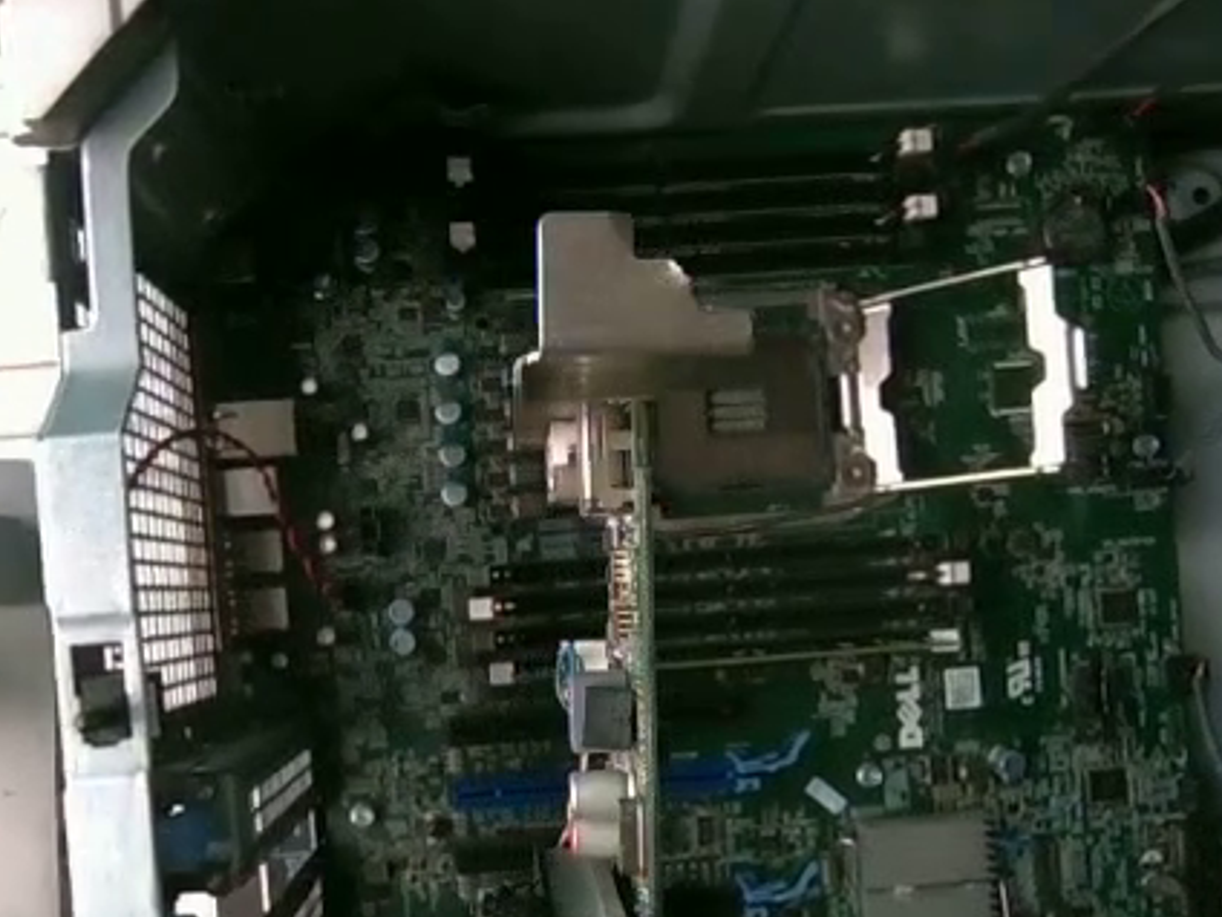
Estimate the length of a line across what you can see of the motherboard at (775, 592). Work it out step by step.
Actual size ≈ 30.1 cm
Edge pixels: (238, 621), (1173, 571)
Apparent size = √((1173 − 238)² + (621 − 571)²) = 936 px
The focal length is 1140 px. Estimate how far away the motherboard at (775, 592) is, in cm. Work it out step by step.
Depth = focal length × actual size ÷ apparent size = 1140 × 30.1 ÷ 936 = 36.7 cm
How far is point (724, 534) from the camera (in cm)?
36.5
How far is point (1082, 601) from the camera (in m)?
0.37
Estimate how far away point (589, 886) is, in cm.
14.9
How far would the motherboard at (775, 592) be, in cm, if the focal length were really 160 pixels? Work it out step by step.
Depth = focal length × actual size ÷ apparent size = 160 × 30.1 ÷ 936 = 5.1 cm
